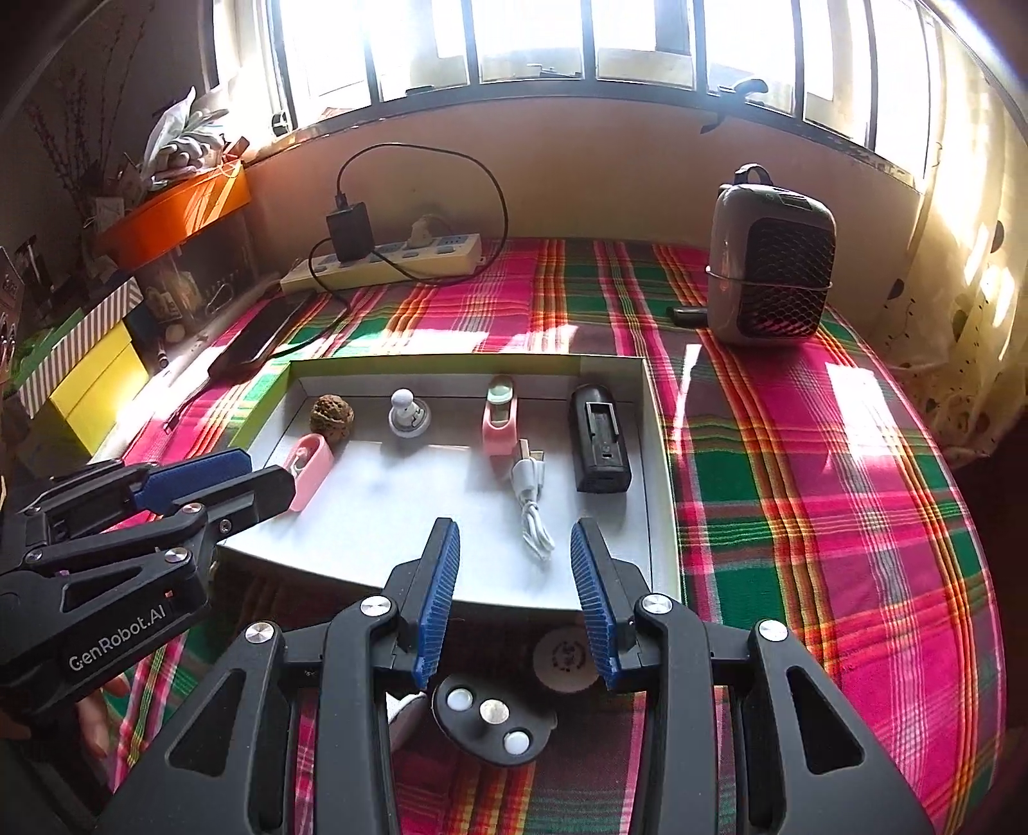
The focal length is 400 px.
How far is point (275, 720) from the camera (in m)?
0.047
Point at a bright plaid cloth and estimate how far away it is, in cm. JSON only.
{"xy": [835, 482], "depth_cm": 18.6}
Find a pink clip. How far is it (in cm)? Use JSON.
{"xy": [500, 418], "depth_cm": 21.9}
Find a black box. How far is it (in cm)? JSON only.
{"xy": [601, 446], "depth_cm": 19.6}
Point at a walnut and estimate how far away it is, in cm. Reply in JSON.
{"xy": [331, 418], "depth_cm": 22.2}
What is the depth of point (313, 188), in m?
0.450
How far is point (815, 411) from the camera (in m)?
0.229
